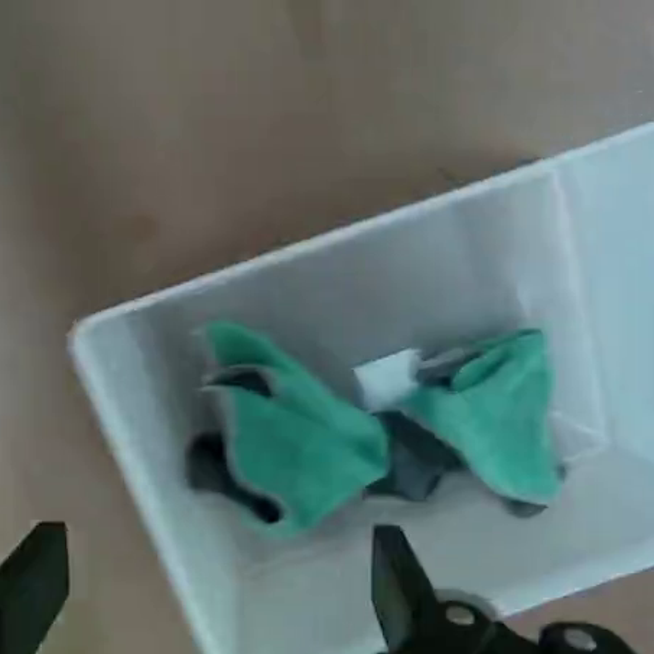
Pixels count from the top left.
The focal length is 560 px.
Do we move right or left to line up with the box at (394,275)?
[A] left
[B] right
B
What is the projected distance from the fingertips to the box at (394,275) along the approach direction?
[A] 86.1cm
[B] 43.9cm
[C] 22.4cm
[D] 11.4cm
C
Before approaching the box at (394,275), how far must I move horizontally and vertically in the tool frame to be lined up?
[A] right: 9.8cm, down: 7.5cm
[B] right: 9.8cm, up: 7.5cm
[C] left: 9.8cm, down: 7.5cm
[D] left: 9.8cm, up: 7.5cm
B
